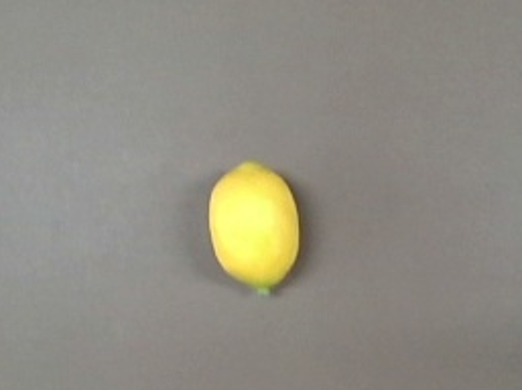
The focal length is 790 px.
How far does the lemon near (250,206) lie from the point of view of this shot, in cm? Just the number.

52.8

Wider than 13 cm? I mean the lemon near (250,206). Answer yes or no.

No.

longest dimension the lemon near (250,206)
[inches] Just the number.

3.5

